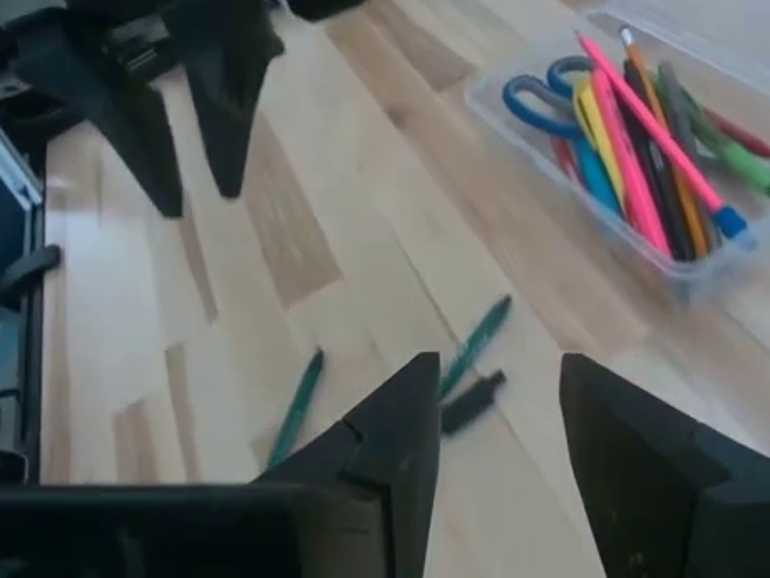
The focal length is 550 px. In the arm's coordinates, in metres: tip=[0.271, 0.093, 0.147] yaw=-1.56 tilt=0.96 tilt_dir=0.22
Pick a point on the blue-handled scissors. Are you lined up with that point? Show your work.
Blue-handled scissors: at (543, 98)
Going straight down, the gripper lands at: (579, 516)
Gap right in the image ≈ 0.010 m, ignoring height (the point only appears left of the landing spot because of the viewpoint)
Gap up in the image ≈ 0.256 m
Image right, in the arm's axes = (cos(yaw), sin(yaw)) = (cos(-1.56), sin(-1.56)) = (0.011, -1.000)
Image up, in the arm's axes = (-sin(yaw), cos(yaw)) = (1.000, 0.011)
Move = gap right × image right + gap up × image up = 0.010 × (0.011, -1.000) + 0.256 × (1.000, 0.011) = (0.256, -0.007) m
New position = tip + move = (0.271, 0.093) + (0.256, -0.007) = (0.527, 0.086) m
Length of the move = √(0.256² + (-0.007)²) = 0.256 m
Lined up (within 0.02 m)? 0.256 ≥ 0.02, so no
